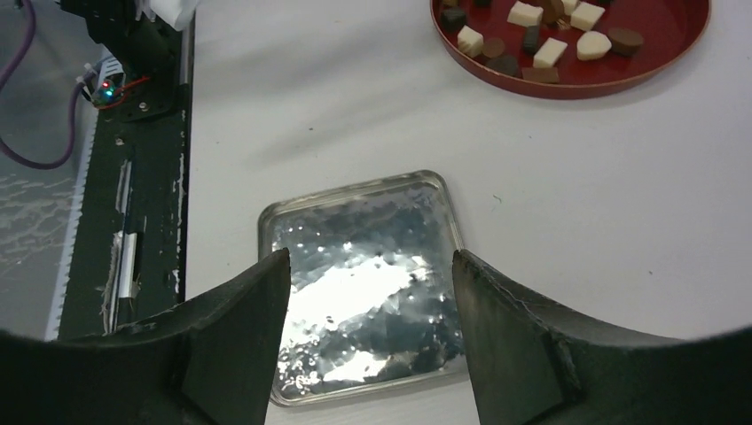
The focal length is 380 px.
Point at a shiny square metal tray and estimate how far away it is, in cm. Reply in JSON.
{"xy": [369, 234], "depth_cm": 35.9}
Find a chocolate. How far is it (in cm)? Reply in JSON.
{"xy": [628, 40], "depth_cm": 40.4}
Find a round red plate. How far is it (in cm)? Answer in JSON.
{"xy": [669, 21], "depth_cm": 42.9}
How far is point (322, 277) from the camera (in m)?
0.345
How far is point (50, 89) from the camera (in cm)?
52.4
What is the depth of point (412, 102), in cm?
43.1
